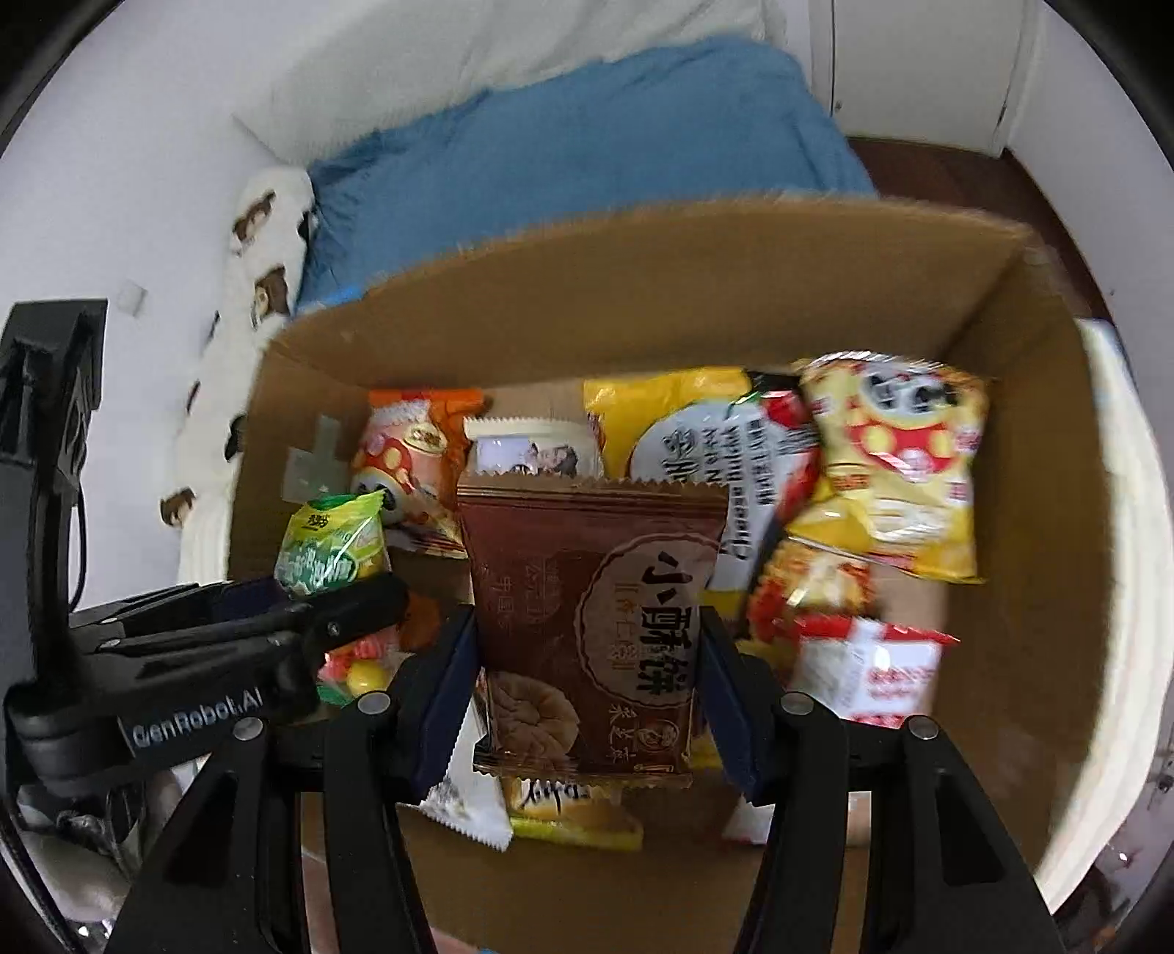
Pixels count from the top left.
Which is nearer to the camera, would you say: the brown snack pack near [588, 574] or the yellow packet near [564, 813]?
=> the brown snack pack
Determine the physical width of the brown snack pack near [588, 574].
=> 53 mm
